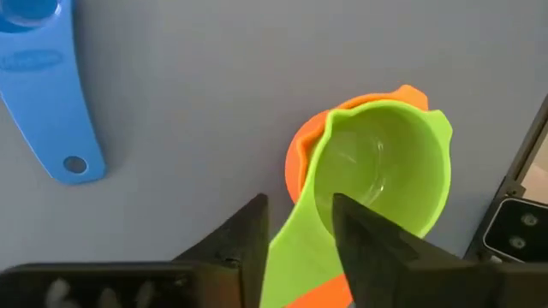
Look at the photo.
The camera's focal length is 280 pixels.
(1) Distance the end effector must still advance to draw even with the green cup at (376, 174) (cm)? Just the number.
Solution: 6
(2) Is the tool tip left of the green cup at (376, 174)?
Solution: Yes
